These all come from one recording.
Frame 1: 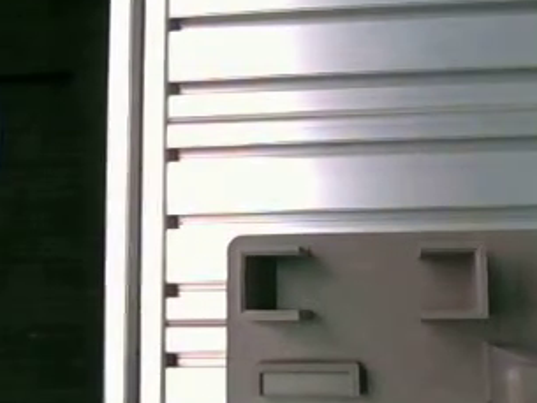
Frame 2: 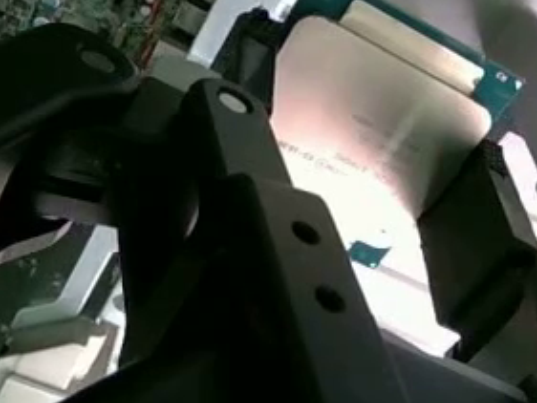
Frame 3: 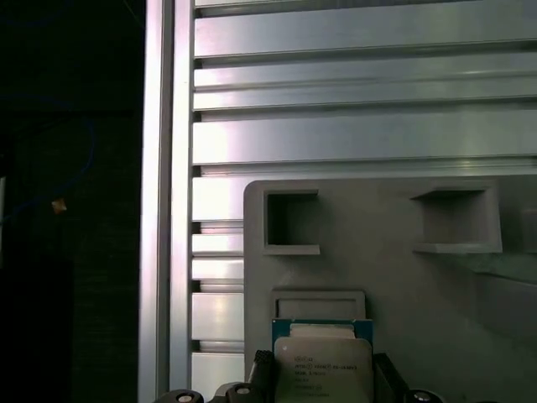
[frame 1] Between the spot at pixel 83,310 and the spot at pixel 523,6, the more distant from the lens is the spot at pixel 83,310.
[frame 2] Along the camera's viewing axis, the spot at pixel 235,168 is 10.0cm out.
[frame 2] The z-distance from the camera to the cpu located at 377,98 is 15.1cm.
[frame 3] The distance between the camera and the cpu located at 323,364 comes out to 14.4cm.
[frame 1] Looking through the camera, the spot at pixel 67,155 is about 142.3cm away.
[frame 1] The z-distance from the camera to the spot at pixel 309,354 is 38.0cm.
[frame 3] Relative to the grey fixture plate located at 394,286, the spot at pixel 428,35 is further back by 3.2cm.
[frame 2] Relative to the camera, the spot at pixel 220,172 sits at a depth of 9.9cm.
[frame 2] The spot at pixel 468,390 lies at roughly 9.1cm from the camera.
